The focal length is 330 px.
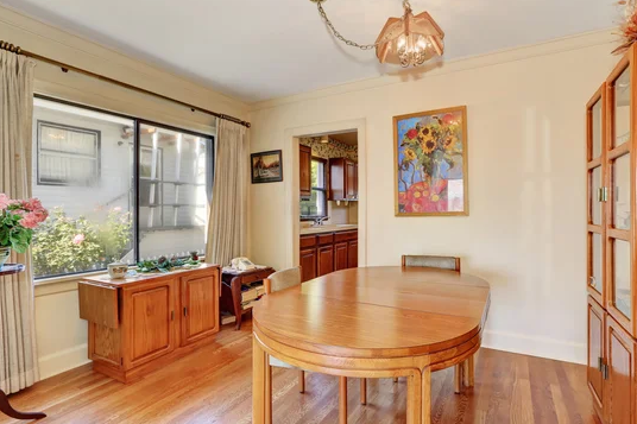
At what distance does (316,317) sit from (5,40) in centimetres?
274

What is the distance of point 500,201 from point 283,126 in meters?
2.49

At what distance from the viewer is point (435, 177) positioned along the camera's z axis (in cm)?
303

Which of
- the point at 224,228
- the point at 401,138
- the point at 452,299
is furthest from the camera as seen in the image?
the point at 224,228

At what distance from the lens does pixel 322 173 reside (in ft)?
18.9

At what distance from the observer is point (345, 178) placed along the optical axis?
577cm

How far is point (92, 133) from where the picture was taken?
9.42ft

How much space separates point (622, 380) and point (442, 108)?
2310mm

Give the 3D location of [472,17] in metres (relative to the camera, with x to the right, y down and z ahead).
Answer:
(1.07, -1.36, 2.23)

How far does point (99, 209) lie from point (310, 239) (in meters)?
2.31

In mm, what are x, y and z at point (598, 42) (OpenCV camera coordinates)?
(2117, -1285, 2390)

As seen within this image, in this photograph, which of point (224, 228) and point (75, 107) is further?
point (224, 228)

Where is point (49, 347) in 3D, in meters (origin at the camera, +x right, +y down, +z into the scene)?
(-1.94, 0.98, 2.49)

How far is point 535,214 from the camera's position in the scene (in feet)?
8.66

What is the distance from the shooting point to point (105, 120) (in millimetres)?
2947

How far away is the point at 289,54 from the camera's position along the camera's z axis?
2.81 m

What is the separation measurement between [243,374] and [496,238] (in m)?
2.32

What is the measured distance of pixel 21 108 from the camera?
2.29 m

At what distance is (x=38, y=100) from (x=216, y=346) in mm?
2373

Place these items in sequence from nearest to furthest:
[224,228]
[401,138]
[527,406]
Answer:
[527,406], [401,138], [224,228]

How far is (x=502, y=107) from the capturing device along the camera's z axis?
9.02ft

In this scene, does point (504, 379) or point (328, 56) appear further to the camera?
point (328, 56)

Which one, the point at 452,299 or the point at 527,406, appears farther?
the point at 527,406
